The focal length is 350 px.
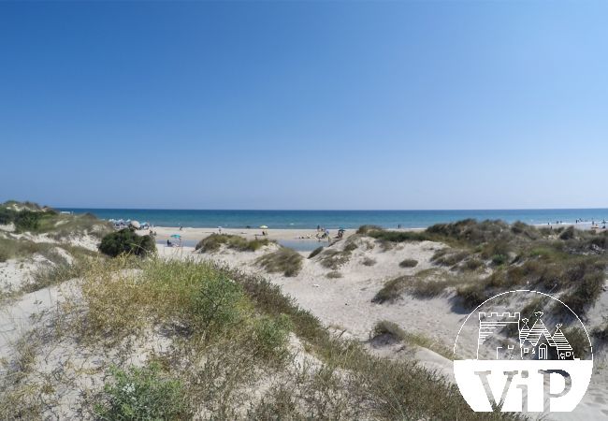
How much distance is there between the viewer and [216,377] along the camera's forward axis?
130 inches

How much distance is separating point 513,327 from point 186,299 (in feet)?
30.8

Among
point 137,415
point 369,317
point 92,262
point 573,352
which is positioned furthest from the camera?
point 369,317

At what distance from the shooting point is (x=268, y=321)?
418cm

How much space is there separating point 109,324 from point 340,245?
2117 cm

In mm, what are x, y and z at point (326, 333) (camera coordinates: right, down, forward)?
(388, 2084, 5891)

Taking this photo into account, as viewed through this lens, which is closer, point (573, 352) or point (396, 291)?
point (573, 352)

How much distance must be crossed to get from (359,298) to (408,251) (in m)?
7.46

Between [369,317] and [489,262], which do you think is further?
[489,262]

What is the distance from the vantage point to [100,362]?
3420 millimetres

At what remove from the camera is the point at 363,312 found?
1309cm

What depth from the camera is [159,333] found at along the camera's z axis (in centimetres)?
386

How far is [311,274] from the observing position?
20.3 metres

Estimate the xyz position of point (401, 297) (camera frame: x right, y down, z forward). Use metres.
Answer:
(3.96, 3.51, 14.09)

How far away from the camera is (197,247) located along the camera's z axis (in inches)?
1124

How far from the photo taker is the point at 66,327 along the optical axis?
3.87m

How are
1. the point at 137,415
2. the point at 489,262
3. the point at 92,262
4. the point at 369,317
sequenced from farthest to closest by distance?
the point at 489,262, the point at 369,317, the point at 92,262, the point at 137,415

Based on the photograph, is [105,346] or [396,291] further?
[396,291]

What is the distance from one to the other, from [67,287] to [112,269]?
101 cm

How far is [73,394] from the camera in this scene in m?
3.09

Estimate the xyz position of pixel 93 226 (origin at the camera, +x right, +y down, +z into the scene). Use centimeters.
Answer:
(-1516, 118, 2498)

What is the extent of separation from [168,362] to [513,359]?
8.11 metres

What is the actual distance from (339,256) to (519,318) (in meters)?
12.7
